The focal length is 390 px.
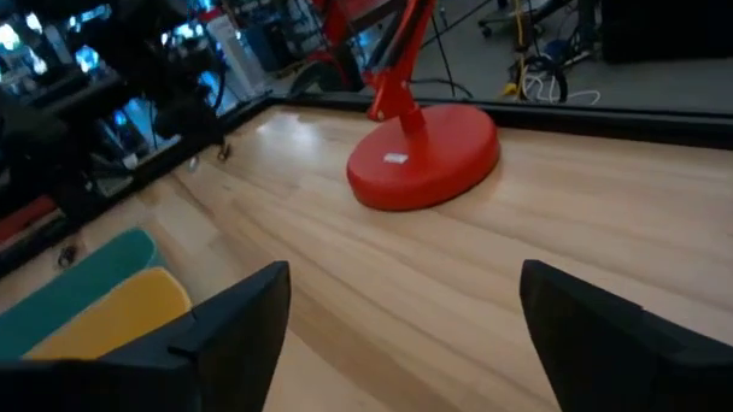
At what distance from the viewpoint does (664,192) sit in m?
0.256

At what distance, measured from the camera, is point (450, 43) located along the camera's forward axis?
132.73 inches

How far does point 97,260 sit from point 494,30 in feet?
11.317

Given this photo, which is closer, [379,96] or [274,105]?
[379,96]

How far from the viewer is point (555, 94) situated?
1.931 metres

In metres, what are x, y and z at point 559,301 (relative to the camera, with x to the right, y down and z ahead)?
(0.042, 0.021, 0.085)

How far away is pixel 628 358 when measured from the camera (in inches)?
2.62

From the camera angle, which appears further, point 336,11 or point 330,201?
point 336,11

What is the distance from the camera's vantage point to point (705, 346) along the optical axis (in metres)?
0.061

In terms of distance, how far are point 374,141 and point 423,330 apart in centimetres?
22.1

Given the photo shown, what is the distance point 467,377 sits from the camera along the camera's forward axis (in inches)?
8.12

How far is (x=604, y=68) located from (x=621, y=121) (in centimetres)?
222.1

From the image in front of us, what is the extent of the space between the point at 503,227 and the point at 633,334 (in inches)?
8.89

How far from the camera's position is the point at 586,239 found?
0.249 metres

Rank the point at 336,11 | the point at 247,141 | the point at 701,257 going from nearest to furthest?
the point at 701,257
the point at 247,141
the point at 336,11

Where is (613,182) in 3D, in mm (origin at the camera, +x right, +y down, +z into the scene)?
(176, -17, 279)

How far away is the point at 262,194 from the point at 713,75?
2.154 m

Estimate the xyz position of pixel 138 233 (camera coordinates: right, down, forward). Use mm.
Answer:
(-211, 25, 358)

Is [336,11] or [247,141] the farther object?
[336,11]

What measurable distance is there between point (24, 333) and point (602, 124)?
51.4 centimetres

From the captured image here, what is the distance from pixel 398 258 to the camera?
0.975 ft

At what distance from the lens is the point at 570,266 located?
0.777ft

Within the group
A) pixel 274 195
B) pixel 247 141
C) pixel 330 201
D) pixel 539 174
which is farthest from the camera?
pixel 247 141
